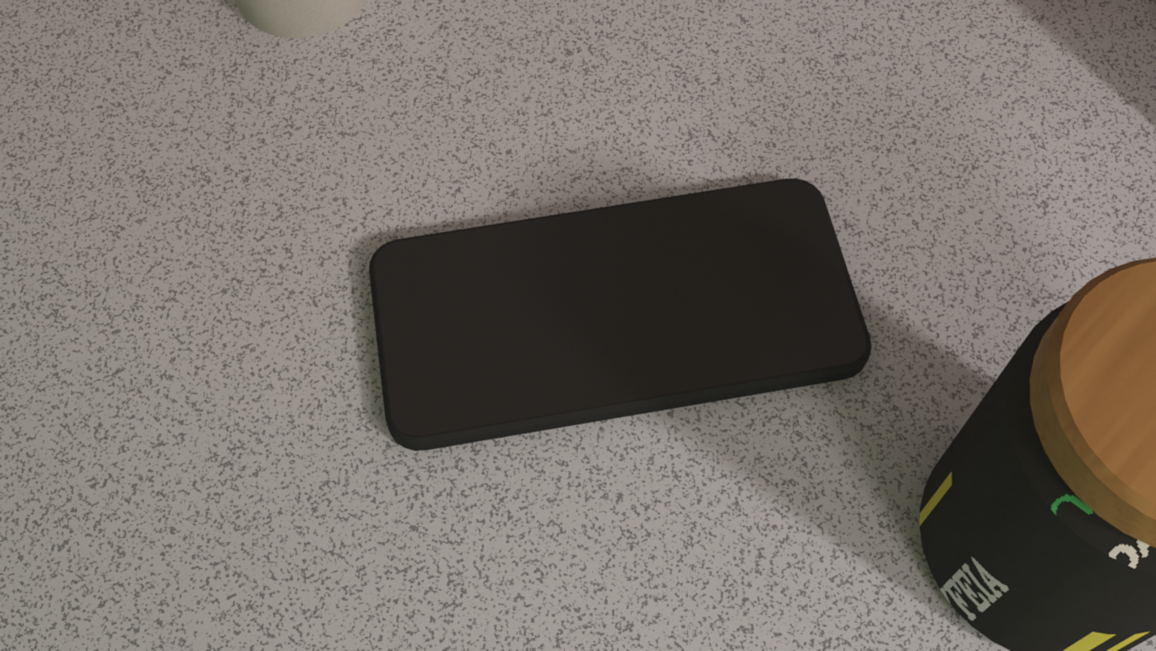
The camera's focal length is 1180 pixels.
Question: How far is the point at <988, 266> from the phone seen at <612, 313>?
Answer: Approximately 12.3 centimeters.

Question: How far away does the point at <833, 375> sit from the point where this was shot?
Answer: Approximately 35.2 centimeters.

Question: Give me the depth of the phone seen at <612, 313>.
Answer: Approximately 36.1 centimeters.

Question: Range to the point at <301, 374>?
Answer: Approximately 36.1 centimeters.

